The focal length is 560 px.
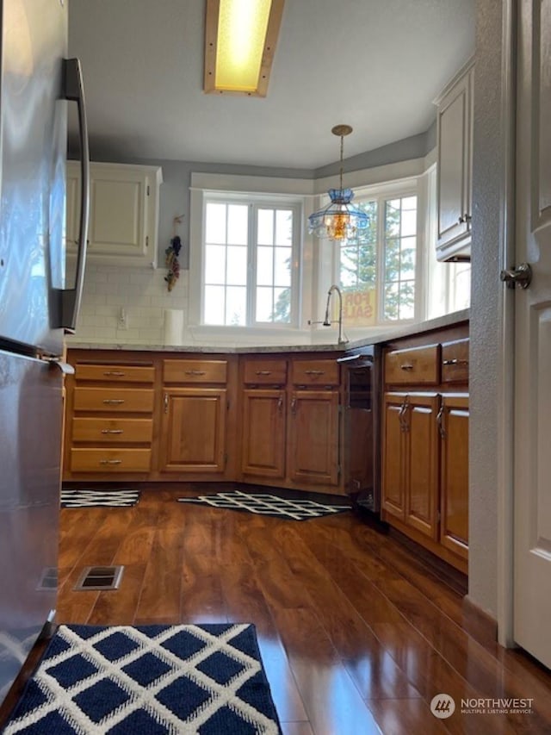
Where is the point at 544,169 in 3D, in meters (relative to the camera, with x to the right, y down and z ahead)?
(0.64, -0.47, 1.33)

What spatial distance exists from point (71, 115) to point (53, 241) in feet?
8.02

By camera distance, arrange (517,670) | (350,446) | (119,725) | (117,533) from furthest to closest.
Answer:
(350,446), (117,533), (517,670), (119,725)

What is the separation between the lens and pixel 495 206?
1.56 metres

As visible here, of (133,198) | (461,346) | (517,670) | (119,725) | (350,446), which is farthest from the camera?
(133,198)

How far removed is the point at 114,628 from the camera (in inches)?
56.9

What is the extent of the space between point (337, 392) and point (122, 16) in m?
2.28

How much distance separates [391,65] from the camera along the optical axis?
3252 mm

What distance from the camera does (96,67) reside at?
3.31 metres

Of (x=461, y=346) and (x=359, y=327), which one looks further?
(x=359, y=327)

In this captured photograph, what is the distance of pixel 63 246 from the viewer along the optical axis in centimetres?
143

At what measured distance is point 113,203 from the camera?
4094 millimetres

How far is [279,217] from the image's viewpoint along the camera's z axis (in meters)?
4.64

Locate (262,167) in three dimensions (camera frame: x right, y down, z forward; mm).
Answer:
(-108, -1622, 4562)

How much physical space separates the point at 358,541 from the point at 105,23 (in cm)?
287

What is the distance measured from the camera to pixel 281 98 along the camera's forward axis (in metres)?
3.60

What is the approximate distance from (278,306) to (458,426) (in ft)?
9.49

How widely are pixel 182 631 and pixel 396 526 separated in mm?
1214

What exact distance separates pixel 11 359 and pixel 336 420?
238 cm

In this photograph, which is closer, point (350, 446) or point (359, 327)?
point (350, 446)

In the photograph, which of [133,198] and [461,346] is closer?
[461,346]

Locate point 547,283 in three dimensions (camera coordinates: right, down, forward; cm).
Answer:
(63, -20, 130)

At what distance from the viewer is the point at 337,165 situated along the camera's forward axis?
4461mm
